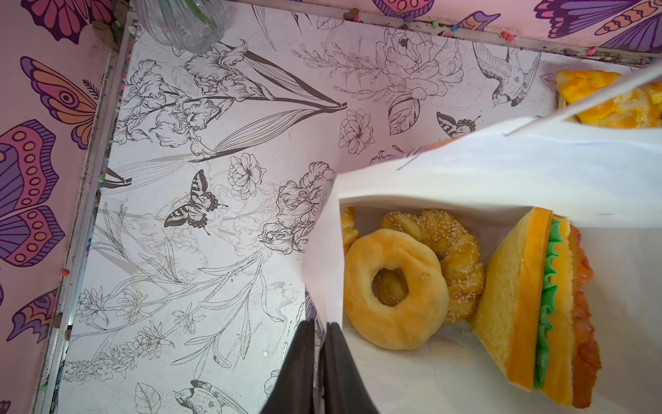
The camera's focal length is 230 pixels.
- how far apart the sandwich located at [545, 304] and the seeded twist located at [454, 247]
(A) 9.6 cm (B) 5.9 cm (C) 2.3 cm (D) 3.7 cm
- B
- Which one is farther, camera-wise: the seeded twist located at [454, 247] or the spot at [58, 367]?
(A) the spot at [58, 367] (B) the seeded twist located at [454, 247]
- A
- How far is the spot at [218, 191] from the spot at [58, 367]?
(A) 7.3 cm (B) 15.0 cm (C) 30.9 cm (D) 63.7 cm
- C
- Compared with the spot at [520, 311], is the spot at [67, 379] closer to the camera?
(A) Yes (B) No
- B
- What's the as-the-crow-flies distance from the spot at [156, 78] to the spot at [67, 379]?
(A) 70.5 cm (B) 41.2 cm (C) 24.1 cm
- B
